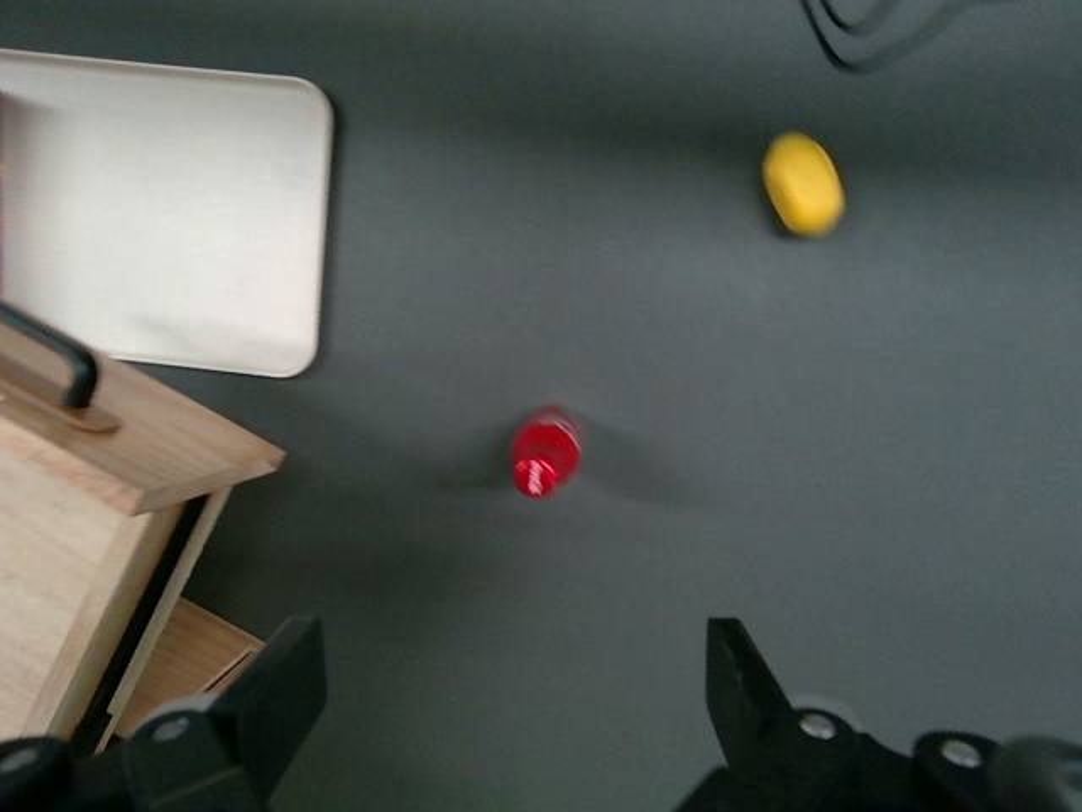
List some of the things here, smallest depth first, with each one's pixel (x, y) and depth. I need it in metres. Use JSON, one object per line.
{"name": "wooden box", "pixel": [93, 528], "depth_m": 0.442}
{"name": "red bottle", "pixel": [546, 450], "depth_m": 0.454}
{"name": "yellow lemon", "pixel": [802, 181], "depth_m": 0.523}
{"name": "white tray", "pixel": [166, 215], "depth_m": 0.604}

